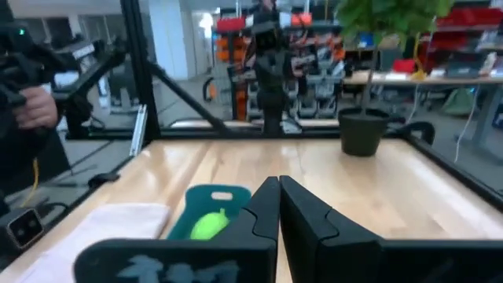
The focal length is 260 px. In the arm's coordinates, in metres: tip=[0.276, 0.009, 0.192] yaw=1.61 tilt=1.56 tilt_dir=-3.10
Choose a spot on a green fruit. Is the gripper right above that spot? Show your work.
Green fruit: at (212, 223)
Where the gripper would land: below the image
Gap right in the image ~ -0.070 m
Gap up in the image ~ 0.176 m
Image right, in the arm's axes = (cos(yaw), sin(yaw)) = (cos(1.61), sin(1.61)) = (-0.039, 0.999)
Image up, in the arm's axes = (-sin(yaw), cos(yaw)) = (-0.999, -0.039)
Move = gap right * image right + gap up * image up = -0.070 * (-0.039, 0.999) + 0.176 * (-0.999, -0.039) = (-0.173, -0.077) m
Goal = tip + move = (0.276, 0.009) + (-0.173, -0.077) = (0.103, -0.068) m
Distance to move = sqrt((-0.173)**2 + (-0.077)**2) = 0.189 m
Lined up (within 0.02 m)? 0.189 >= 0.02, so no
